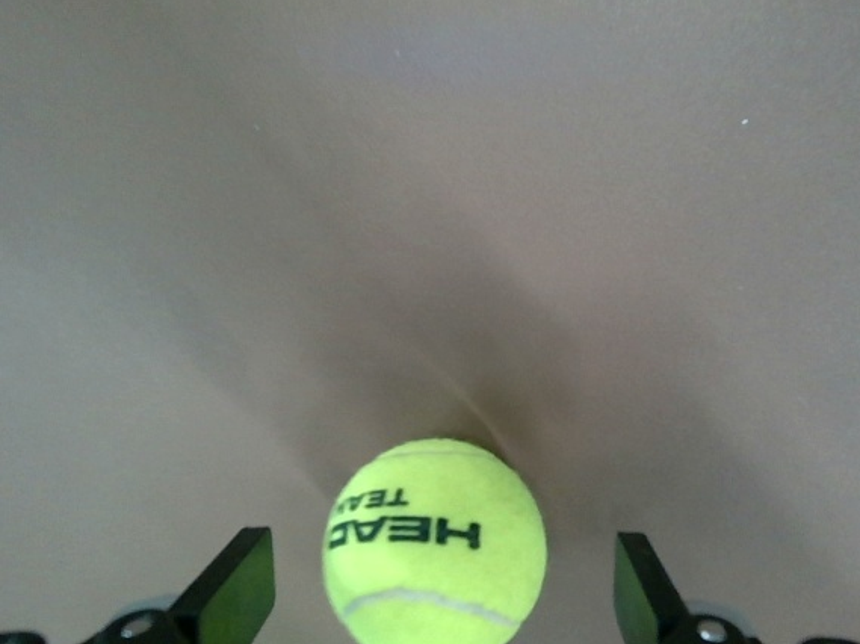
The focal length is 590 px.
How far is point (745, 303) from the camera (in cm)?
17.2
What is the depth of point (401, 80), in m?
0.171
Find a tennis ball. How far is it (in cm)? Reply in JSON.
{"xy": [434, 548], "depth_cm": 14.5}
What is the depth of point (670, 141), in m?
0.163
